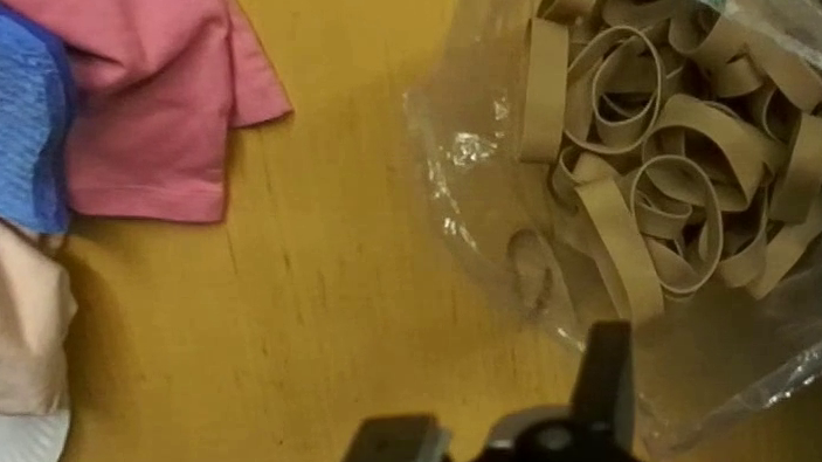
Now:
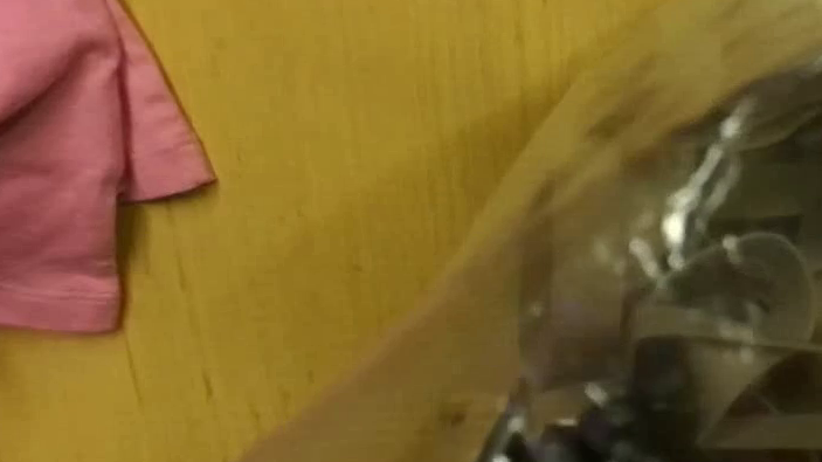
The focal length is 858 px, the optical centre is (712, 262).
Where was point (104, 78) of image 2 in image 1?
[219, 41]
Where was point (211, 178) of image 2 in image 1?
[289, 109]
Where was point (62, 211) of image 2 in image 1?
[190, 134]
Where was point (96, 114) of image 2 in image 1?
[214, 65]
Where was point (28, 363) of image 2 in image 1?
[155, 246]
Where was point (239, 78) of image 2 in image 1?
[309, 39]
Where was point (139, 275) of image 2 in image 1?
[238, 180]
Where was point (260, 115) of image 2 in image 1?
[324, 63]
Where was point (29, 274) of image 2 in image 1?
[164, 179]
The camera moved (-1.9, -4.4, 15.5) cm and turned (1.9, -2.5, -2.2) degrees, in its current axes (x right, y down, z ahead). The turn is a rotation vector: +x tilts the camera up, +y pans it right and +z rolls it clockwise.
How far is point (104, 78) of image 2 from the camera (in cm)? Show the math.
In image 1: (219, 41)
Lens distortion: small
With the camera's turn undone = (219, 41) rotated by (-1.9, 2.5, 2.2) degrees = (279, 58)
Shift in x = 279 - 104 = 175 px
Pixels from centre = 279 - 712 = -433 px
Depth = (focal length · move right - pixels from centre · move ahead) / shift = (858 · (-1.9) - (-433) · 15.5) / 175 = (-1630.2 - (-6711.5)) / 175 = 5081.3 / 175 = 29.0 cm
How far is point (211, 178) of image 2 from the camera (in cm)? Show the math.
In image 1: (289, 109)
Lens distortion: small
With the camera's turn undone = (289, 109) rotated by (-1.9, 2.5, 2.2) degrees = (342, 126)
Shift in x = 342 - 211 = 131 px
Pixels from centre = 342 - 712 = -370 px
Depth = (focal length · move right - pixels from centre · move ahead) / shift = (858 · (-1.9) - (-370) · 15.5) / 131 = (-1630.2 - (-5735)) / 131 = 4104.8 / 131 = 31.3 cm
